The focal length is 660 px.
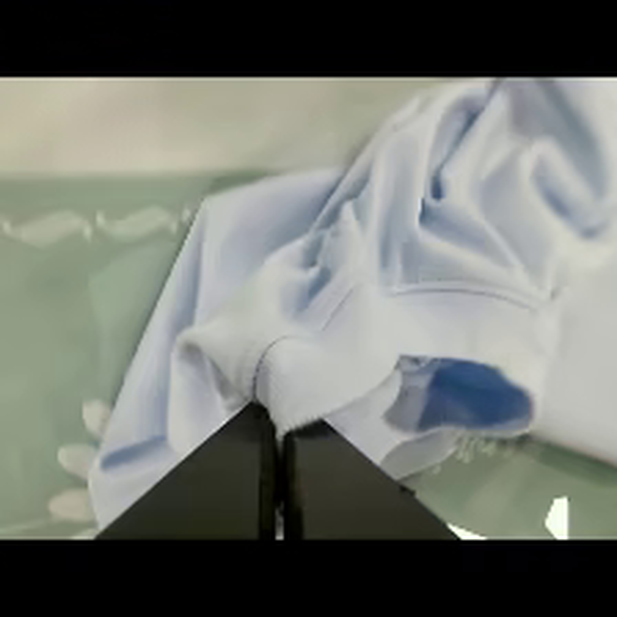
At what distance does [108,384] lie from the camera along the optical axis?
26.1 centimetres

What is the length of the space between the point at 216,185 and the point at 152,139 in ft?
0.100

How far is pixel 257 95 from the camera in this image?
0.266 m

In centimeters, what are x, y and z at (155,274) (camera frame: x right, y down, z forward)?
(-5.2, -1.8, 26.2)

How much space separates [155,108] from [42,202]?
55 mm

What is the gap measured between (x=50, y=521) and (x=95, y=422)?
4.3 centimetres

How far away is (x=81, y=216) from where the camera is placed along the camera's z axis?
25.0 centimetres

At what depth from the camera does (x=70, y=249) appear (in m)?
0.250

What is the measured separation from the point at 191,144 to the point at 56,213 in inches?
2.29

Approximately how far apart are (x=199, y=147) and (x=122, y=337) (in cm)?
8.1

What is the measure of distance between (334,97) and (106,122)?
0.096 m

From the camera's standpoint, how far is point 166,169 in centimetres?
25.8

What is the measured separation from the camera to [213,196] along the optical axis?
259mm

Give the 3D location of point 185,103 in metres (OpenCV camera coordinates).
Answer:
(-0.039, -0.083, 0.256)

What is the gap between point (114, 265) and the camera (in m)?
0.257

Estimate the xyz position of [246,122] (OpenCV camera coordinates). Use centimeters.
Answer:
(-1.7, -7.9, 26.7)

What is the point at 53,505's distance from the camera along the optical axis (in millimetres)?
260

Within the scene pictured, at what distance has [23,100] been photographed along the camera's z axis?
0.766 ft
